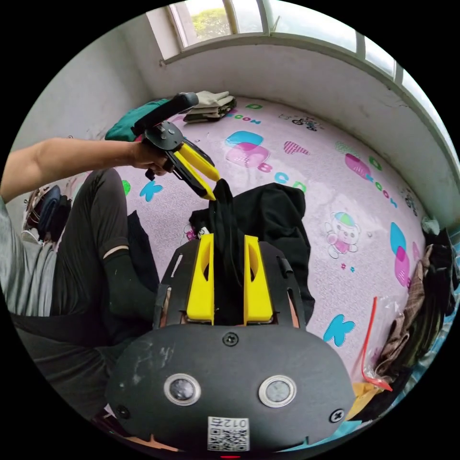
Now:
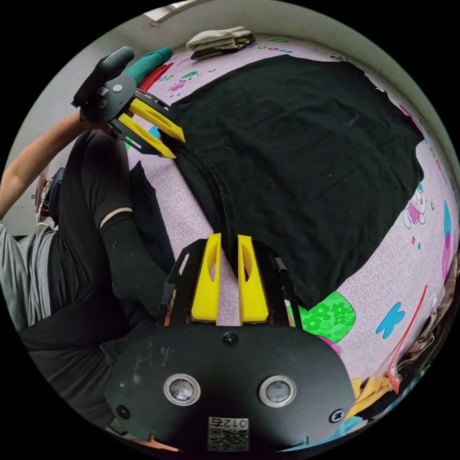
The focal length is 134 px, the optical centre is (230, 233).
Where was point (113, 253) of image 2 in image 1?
[114, 278]
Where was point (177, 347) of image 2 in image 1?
on the gripper
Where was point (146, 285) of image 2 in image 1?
[142, 302]
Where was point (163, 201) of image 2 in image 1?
[154, 245]
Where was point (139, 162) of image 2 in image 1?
[135, 211]
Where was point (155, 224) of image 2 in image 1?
[147, 261]
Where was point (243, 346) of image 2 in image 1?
on the gripper
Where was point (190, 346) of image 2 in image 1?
on the gripper
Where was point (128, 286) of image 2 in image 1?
[125, 303]
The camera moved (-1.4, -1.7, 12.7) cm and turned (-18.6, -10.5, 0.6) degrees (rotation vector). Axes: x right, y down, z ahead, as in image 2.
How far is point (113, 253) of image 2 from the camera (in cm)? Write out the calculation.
In image 1: (114, 278)
Lens distortion: too large to triangulate
Depth by eye ≈ 19.9 cm
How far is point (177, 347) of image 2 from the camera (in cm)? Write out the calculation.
In image 1: it moves with the camera, so can't triangulate
Depth by eye ≈ 3.9 cm
